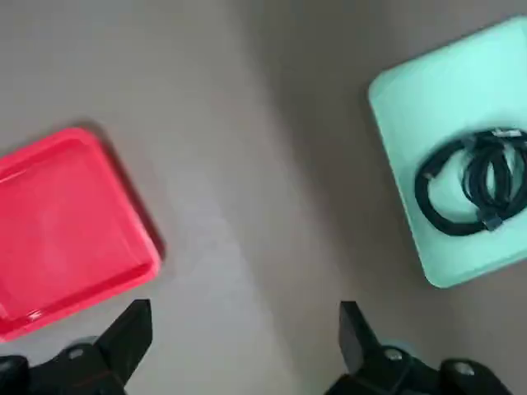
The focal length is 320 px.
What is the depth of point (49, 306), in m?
0.560
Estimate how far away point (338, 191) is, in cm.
52.7
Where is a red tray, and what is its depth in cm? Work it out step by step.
Location: (77, 247)
Opposite edges: (16, 151), (84, 308)
Size in pixels = √((84 - 16)² + (308 - 151)²) = 171 px
Real size ≈ 27.5 cm
Distance = focal length × real size / size in pixels = 320 × 27.5 / 171 = 51.5 cm
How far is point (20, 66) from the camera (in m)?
0.478
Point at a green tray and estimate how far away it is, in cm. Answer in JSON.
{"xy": [467, 86], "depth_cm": 49.5}
